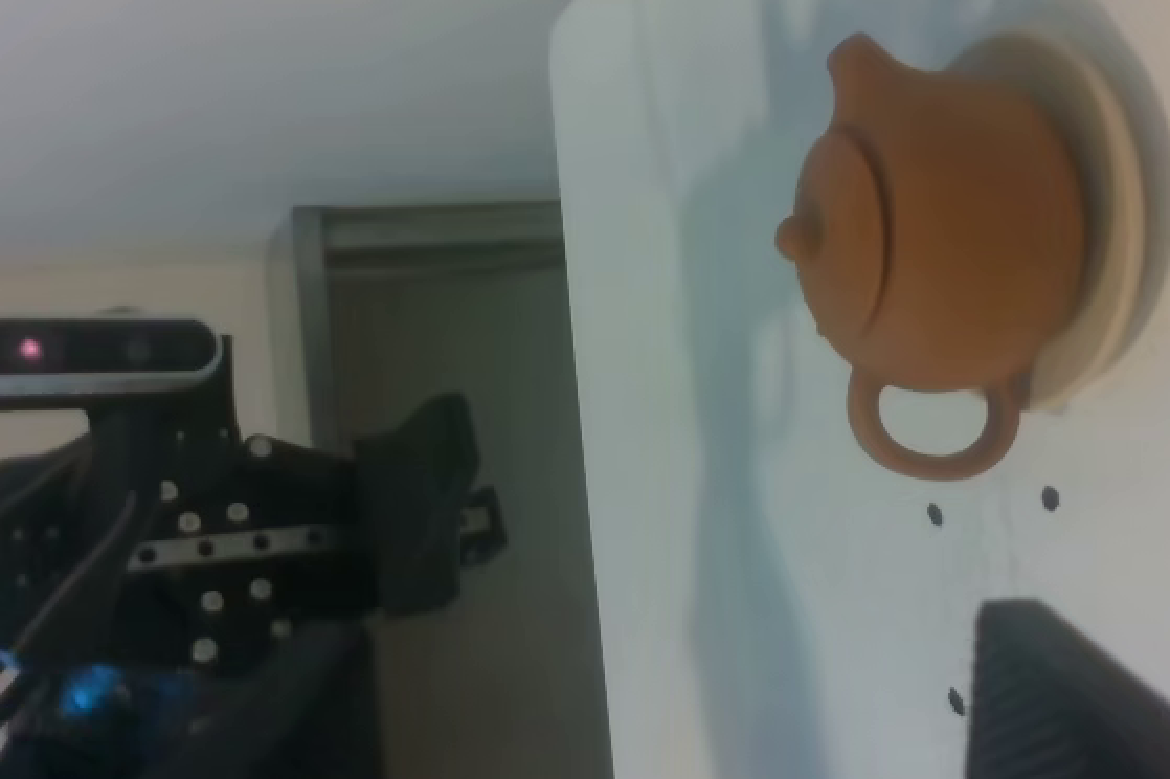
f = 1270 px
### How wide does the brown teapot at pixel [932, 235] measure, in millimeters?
79

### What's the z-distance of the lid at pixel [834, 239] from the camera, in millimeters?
329

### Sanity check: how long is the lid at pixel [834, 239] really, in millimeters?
58

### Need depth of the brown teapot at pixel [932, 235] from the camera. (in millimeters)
322

